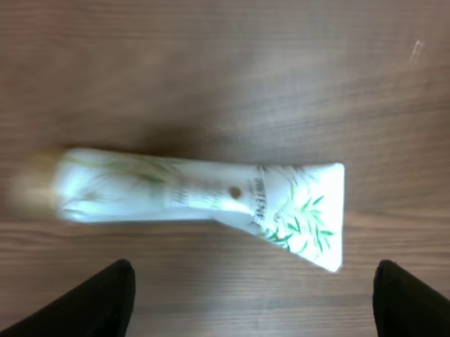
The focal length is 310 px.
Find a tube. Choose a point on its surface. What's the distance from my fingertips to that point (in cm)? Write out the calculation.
Where the fingertips would meet: pixel (248, 277), depth ≈ 9.5 cm
Tube: pixel (82, 185), depth ≈ 21.8 cm
Forward = object depth - fingertip depth = 21.8 - 9.5 = 12.3 cm
Right of the fingertips ≈ -12.1 cm
Down from the fingertips ≈ -2.2 cm
Straight-line distance = √(forward² + right² + down²) = √(12.3² + (-12.1)² + (-2.2)²) = 17.4 cm
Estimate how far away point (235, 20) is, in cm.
21.9
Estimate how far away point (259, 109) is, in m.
0.229
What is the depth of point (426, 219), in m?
0.251
